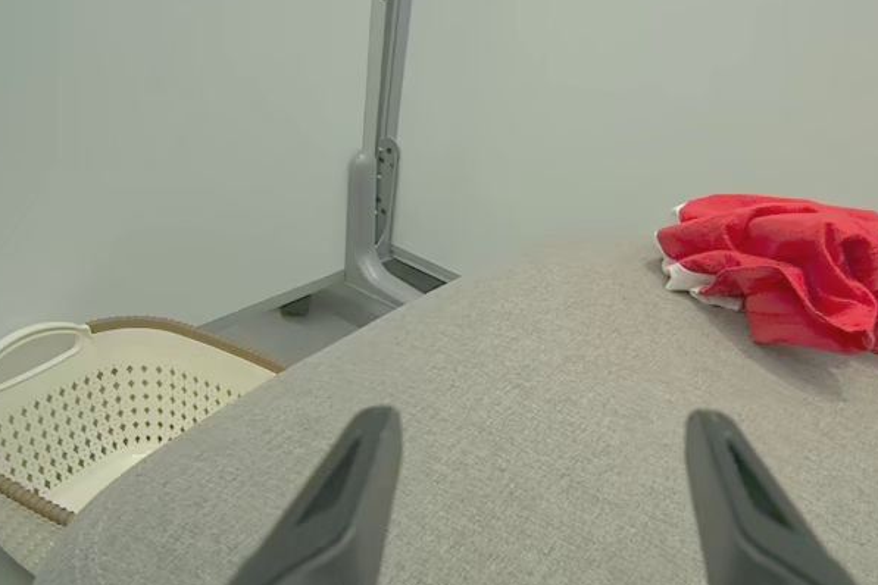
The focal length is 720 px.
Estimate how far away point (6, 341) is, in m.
0.64
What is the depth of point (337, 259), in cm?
101.3
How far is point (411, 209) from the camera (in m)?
1.08
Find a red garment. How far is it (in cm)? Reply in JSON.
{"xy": [844, 290], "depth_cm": 37.9}
